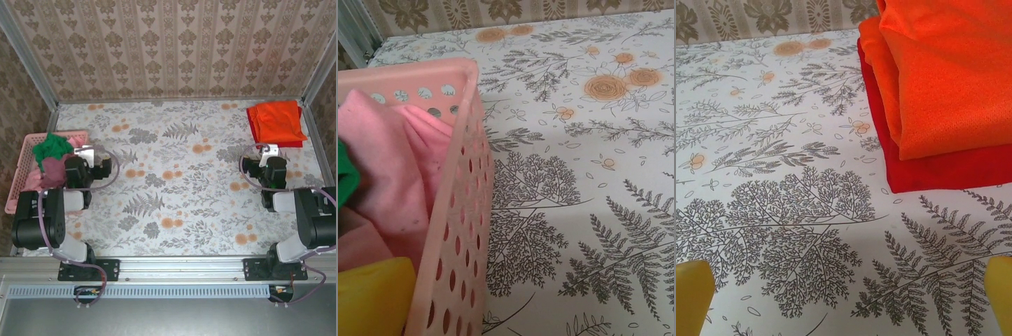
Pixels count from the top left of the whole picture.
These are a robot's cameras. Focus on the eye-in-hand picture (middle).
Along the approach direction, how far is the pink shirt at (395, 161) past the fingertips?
0.059 m or so.
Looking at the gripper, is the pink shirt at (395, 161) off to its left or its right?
Left!
